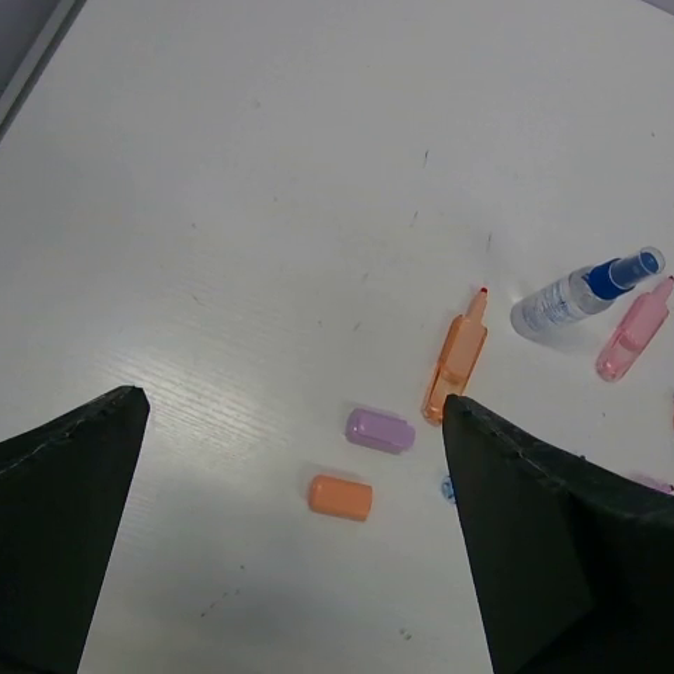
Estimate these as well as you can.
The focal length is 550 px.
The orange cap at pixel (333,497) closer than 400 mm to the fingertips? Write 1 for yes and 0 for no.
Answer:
1
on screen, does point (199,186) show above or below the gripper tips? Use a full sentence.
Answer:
In the image, point (199,186) is above the gripper tips.
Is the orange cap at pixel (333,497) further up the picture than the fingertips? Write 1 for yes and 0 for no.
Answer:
0.
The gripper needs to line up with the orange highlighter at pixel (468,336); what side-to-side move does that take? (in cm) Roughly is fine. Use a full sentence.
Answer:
To line the gripper up with the orange highlighter at pixel (468,336), it needs to move 12 cm right.
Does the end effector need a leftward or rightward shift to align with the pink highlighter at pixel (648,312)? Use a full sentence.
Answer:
The pink highlighter at pixel (648,312) lies to the gripper's right.
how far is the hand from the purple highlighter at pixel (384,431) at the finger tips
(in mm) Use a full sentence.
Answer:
Distance from the claw tips to the purple highlighter at pixel (384,431) is estimated at 238 mm.
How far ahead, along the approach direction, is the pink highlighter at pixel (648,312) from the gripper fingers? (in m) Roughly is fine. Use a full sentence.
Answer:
Depth-wise, along the approach, the pink highlighter at pixel (648,312) lies in front of the fingers by 0.22 m.
